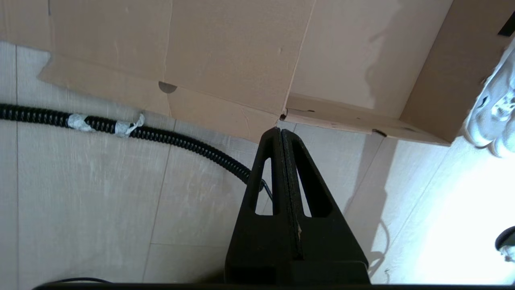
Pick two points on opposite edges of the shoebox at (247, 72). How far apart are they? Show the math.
Physical size ≈ 64.6 cm
Opposite edges: (40, 72), (492, 72)
Apparent size = 492 − 40 = 452 px
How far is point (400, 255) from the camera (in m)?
0.739
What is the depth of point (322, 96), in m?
0.464
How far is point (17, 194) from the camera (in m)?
0.426
